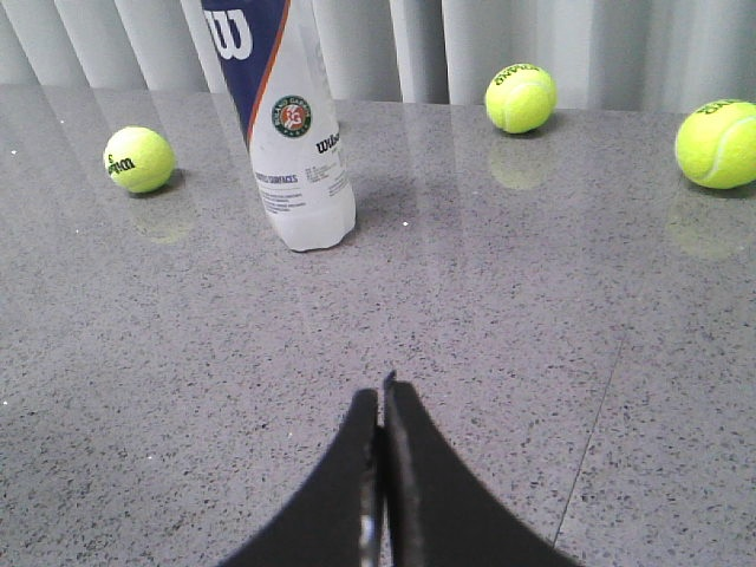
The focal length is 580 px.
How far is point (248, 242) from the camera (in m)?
0.495
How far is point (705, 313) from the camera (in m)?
0.335
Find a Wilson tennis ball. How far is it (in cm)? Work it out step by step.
Location: (137, 156)
Edges: (123, 187), (154, 131)
Size in pixels = √((154 - 123)² + (187 - 131)²) = 64 px
True size ≈ 6.5 cm
Distance = focal length · true size / size in pixels = 580 · 6.5 / 64 = 58.9 cm
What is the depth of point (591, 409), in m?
0.294
